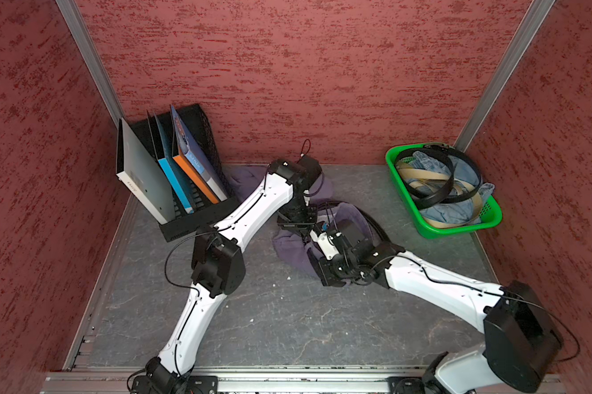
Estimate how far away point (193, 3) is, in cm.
82.0
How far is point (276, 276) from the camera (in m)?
0.947
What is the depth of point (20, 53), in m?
0.687
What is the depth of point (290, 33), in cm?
87.6
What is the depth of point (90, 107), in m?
0.945
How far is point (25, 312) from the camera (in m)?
0.705
